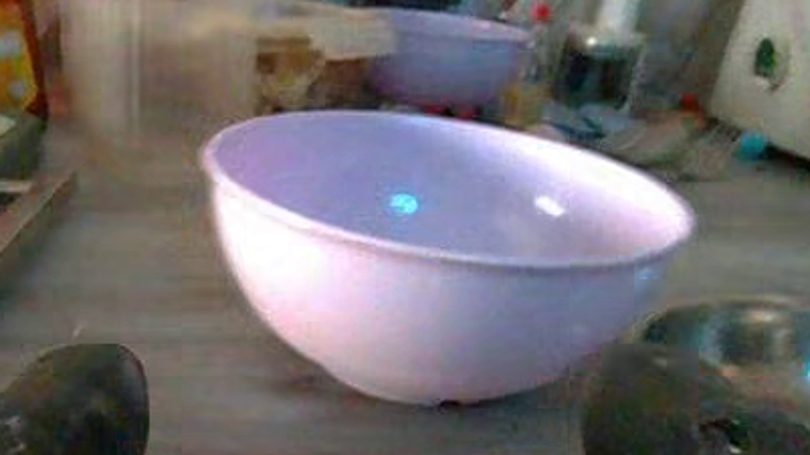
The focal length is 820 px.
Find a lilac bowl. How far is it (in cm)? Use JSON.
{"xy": [439, 257], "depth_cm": 18.9}
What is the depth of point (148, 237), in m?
0.363
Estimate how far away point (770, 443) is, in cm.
7.2
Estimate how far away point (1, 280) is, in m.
0.303
